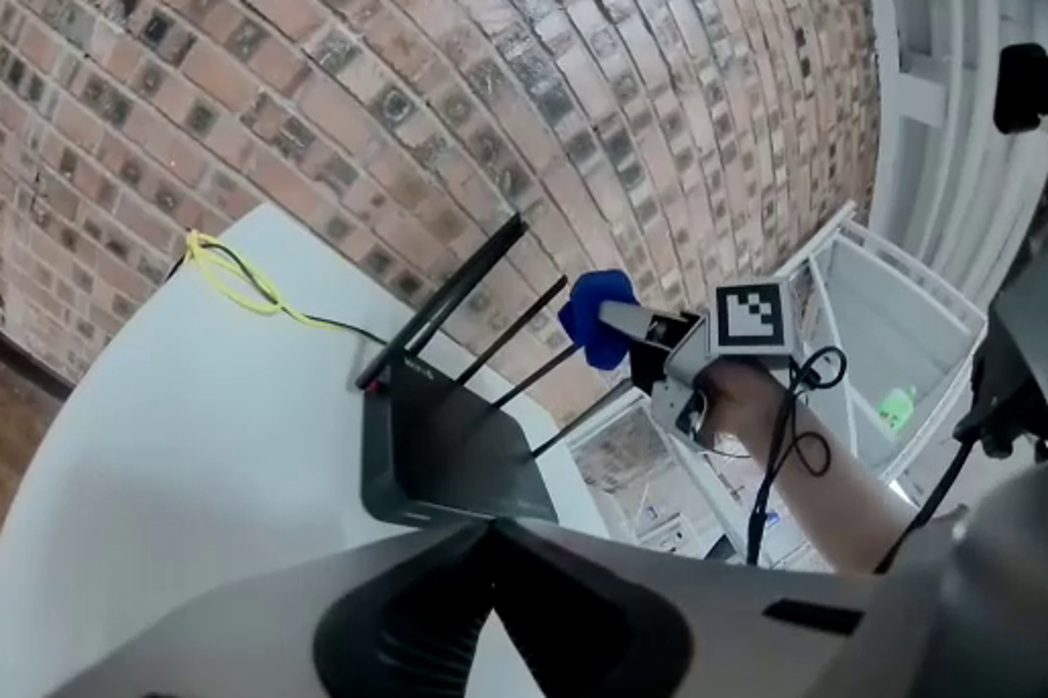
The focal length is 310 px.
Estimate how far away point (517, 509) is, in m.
0.30
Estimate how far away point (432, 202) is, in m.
0.43
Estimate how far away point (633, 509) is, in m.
1.48
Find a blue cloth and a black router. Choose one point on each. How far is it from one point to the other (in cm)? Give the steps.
Blue cloth: pixel (603, 342), depth ≈ 33.1 cm
Black router: pixel (444, 454), depth ≈ 26.8 cm
Offset in the image plane ≈ 19.7 cm
Depth offset = 33.1 − 26.8 = 6.3 cm
Total distance = √(offset in the image plane² + depth offset²) = √(19.7² + 6.3²) = 20.7 cm
